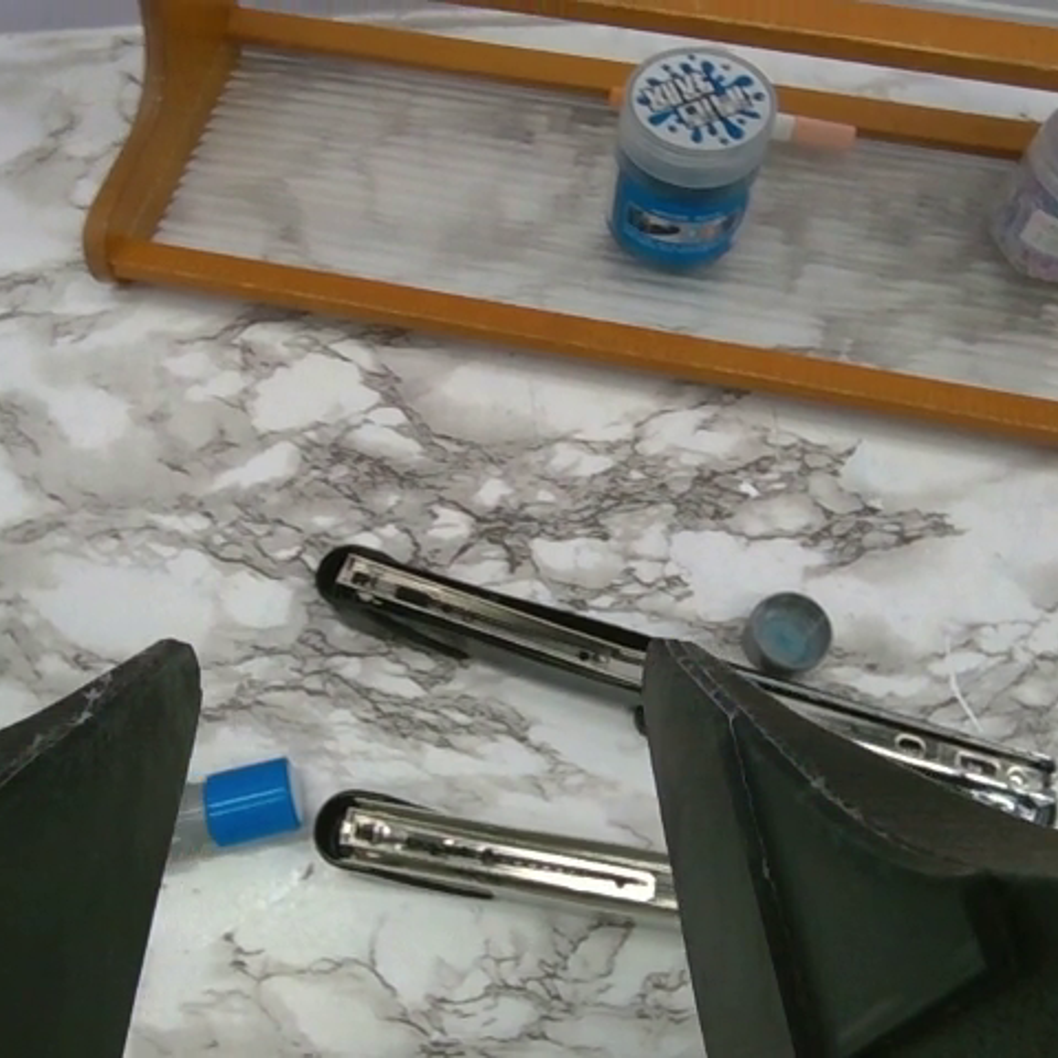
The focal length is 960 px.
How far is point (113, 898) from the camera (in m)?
0.110
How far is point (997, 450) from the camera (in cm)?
42.5
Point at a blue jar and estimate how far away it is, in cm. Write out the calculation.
Location: (699, 98)
Endpoints: (618, 151), (758, 165)
Span in the image = √((758 − 618)² + (165 − 151)²) = 141 px
Physical span ≈ 5.9 cm
Distance from the camera = focal length × physical span ÷ span in the image = 960 × 5.9 ÷ 141 = 40.2 cm
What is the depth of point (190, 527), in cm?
41.3
